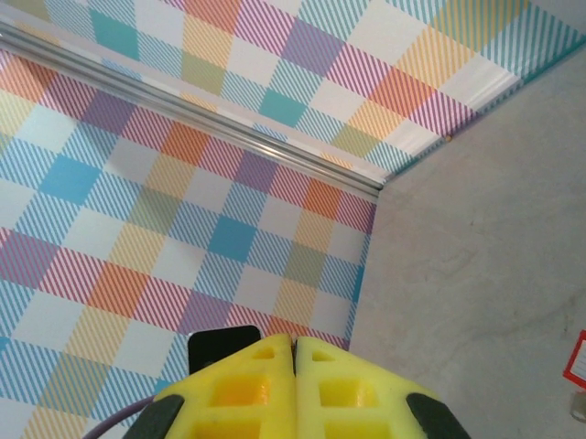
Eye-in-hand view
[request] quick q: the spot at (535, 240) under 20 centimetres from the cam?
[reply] no
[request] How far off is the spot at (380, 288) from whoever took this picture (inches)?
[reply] Estimated at 27.6 inches.
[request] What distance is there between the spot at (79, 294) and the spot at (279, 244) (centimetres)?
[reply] Around 41.0 centimetres, point to point.
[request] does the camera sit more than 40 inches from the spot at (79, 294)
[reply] no
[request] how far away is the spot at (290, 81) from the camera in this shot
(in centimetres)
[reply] Its depth is about 68.2 centimetres.
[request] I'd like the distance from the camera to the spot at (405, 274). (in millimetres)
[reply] Around 638 millimetres.
